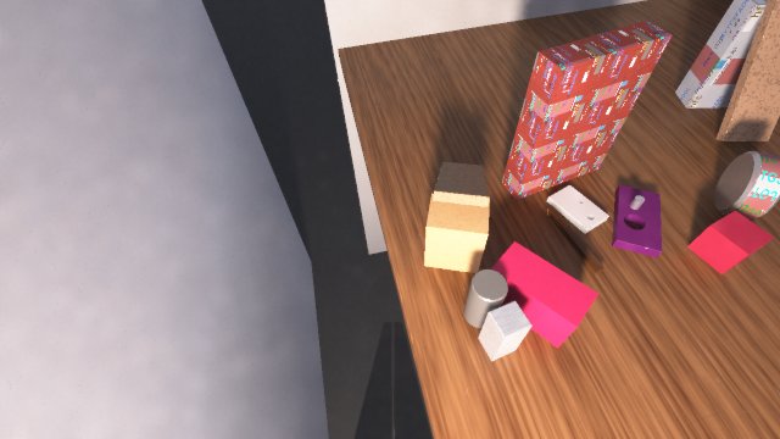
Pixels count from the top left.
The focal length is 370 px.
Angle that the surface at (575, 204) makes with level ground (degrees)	1
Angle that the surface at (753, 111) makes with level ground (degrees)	64
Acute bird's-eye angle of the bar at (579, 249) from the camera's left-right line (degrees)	70
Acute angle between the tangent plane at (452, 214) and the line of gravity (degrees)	90
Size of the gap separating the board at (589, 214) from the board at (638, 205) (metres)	0.009
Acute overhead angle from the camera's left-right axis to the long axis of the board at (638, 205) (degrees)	68
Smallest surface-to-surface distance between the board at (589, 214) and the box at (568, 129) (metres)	0.013
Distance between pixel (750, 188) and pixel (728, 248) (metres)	0.082
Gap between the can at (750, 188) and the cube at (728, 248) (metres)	0.014
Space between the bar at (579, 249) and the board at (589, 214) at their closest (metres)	0.007
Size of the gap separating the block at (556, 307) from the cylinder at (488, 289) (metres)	0.005
